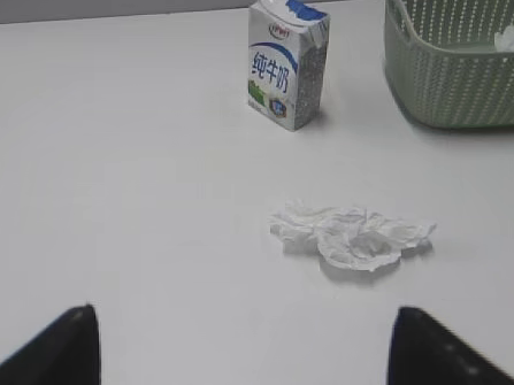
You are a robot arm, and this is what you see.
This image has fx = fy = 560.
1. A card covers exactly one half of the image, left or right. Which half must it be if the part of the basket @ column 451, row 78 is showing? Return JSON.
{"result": "left"}
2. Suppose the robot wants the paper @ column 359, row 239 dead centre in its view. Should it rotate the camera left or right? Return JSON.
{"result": "right"}
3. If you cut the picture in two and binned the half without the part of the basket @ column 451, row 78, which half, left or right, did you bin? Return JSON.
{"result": "left"}
